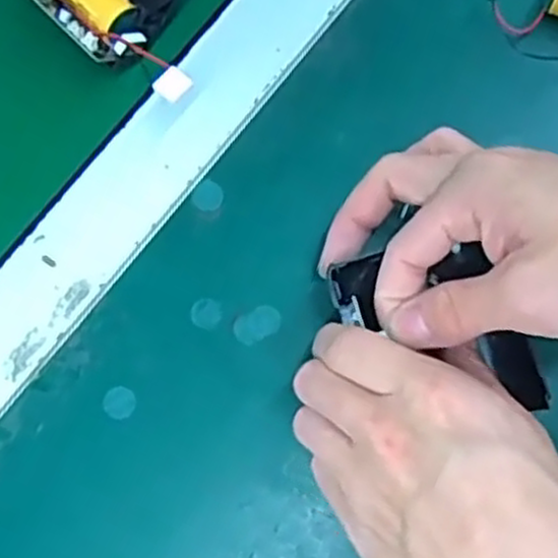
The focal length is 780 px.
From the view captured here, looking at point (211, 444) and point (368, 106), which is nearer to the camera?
point (211, 444)

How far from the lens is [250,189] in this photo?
0.346 meters

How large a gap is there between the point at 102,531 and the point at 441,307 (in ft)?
0.543

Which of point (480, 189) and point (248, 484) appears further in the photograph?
point (248, 484)

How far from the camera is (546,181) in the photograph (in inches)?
9.71

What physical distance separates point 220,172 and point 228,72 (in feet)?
0.151

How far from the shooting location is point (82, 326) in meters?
0.334

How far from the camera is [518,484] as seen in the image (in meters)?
0.237

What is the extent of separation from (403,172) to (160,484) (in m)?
0.160

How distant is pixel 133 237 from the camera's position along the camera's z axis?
340 mm

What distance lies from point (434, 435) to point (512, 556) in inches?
1.71

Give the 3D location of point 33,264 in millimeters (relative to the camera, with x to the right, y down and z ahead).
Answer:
(-104, -6, 338)

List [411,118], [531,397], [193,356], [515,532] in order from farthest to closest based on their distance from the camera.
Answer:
1. [411,118]
2. [193,356]
3. [531,397]
4. [515,532]

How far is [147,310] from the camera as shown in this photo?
33.4 cm

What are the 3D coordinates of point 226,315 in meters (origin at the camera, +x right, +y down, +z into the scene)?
(-0.022, 0.016, 0.332)

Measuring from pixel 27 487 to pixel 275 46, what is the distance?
218 mm

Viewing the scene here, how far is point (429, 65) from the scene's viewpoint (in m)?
0.365

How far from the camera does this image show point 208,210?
0.341 metres

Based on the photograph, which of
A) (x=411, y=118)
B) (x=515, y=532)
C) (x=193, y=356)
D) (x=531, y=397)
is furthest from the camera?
(x=411, y=118)

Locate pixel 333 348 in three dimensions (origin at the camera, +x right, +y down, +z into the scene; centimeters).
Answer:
(2.0, 2.5, 28.6)

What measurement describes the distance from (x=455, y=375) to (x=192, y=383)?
0.116m

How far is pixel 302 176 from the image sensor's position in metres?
0.353

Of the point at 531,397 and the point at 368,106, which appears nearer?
the point at 531,397
